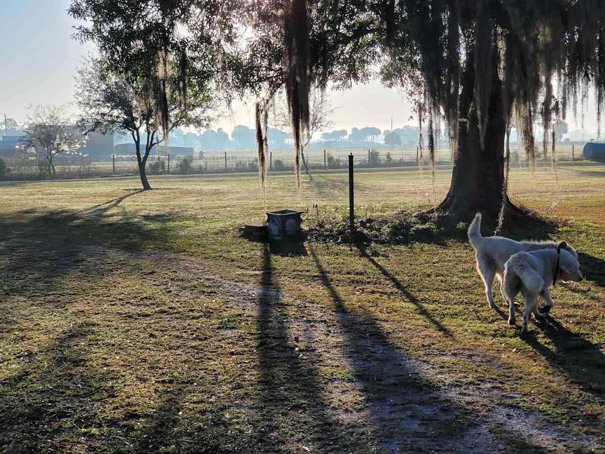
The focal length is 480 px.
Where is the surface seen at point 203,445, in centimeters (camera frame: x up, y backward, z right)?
(-146, -319, -66)

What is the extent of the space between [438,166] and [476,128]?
33531 mm

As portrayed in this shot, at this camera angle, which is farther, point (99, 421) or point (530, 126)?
point (530, 126)

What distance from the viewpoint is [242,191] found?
23422mm

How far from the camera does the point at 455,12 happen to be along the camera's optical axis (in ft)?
25.1

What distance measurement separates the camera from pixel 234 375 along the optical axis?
4.22m

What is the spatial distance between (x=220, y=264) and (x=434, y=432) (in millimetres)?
5975

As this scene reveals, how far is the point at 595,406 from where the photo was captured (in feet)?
11.6

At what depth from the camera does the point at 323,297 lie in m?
6.66

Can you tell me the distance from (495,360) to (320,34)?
7.50 meters

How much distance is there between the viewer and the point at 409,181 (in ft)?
86.7

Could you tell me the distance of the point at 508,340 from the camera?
16.2 ft

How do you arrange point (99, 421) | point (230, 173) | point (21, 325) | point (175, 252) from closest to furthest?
point (99, 421), point (21, 325), point (175, 252), point (230, 173)

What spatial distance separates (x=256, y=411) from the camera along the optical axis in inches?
142

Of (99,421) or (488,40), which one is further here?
(488,40)

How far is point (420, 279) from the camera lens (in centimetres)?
747

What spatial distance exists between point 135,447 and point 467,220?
927 cm

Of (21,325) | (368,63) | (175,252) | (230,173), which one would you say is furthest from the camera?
(230,173)

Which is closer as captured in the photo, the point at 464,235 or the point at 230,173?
the point at 464,235

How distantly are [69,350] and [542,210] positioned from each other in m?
12.5

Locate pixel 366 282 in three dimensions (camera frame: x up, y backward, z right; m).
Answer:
(-0.87, -7.43, 0.99)

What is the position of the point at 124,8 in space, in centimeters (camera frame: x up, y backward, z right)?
(445, -971, -363)

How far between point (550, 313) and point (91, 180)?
36.5 meters
